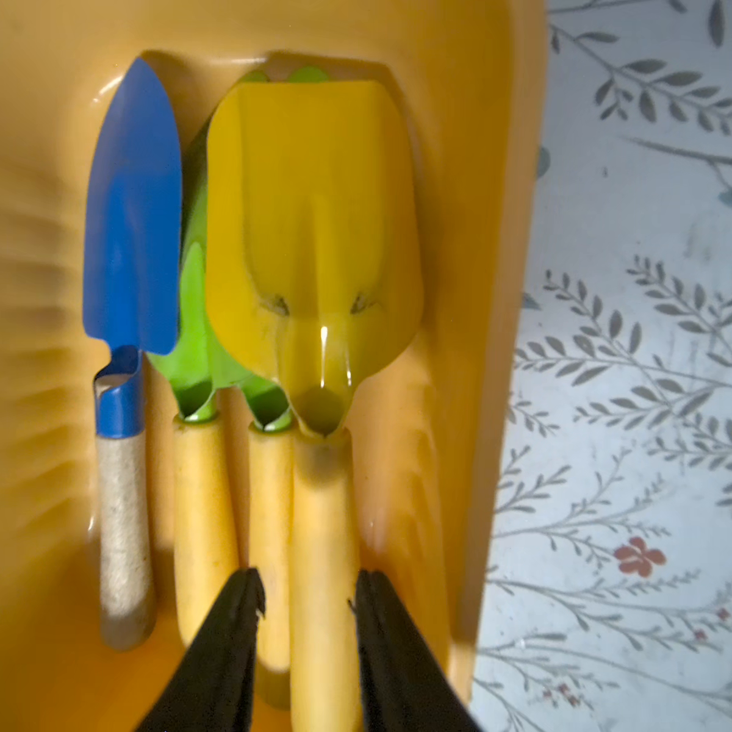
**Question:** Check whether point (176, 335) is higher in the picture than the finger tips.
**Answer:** yes

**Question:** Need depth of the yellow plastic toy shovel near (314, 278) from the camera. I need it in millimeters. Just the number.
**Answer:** 106

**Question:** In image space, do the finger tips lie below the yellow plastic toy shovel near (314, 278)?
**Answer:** yes

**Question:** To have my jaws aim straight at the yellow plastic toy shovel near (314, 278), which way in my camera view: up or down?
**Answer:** up

